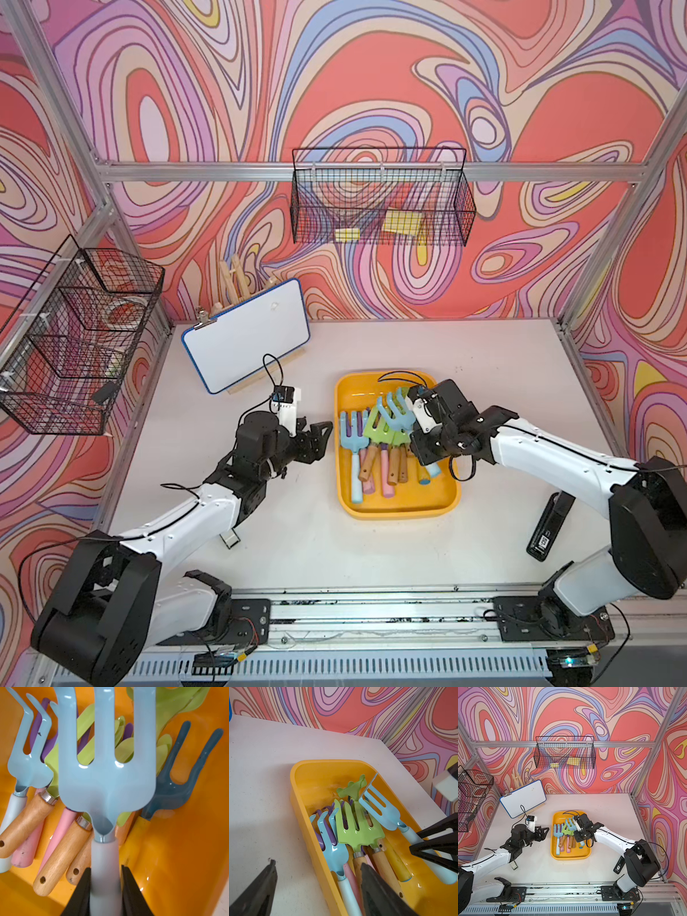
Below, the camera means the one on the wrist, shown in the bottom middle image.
Compared with the green rake near (354, 835), is the spot at pixel (434, 728) closer to the camera? Reply YES or NO. Answer: NO
what depth is the spot at pixel (230, 773) at
Give it in millimetres. Answer: 206 mm
By what amount is the spot at pixel (384, 696) deeper than the spot at pixel (346, 803), in millimetres? Answer: 323 mm
Order the spot at pixel (236, 707) and the spot at pixel (439, 738) by distance to the camera: which is closest? Answer: the spot at pixel (236, 707)
